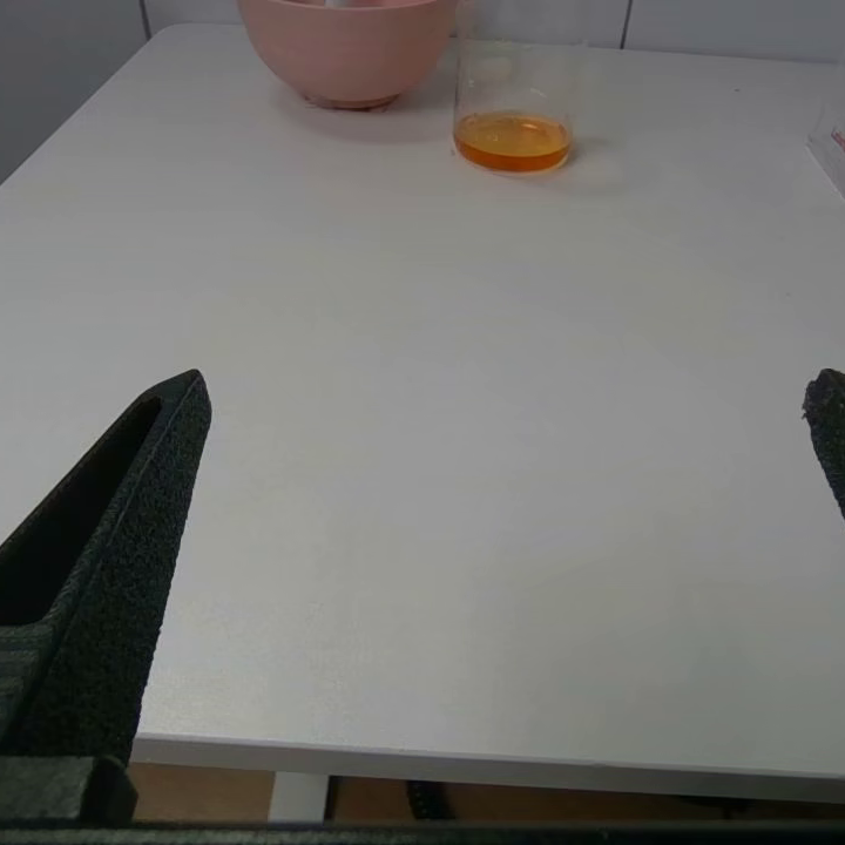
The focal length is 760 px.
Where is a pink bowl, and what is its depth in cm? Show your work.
Position in the image: (353, 54)
Edges: (258, 54), (439, 54)
Size in pixels = 439 − 258 = 181 px
Actual size ≈ 11.6 cm
Distance = focal length × actual size ÷ size in pixels = 760 × 11.6 ÷ 181 = 48.7 cm
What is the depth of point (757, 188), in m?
0.449
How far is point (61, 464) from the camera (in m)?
0.278
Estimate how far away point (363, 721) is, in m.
0.213
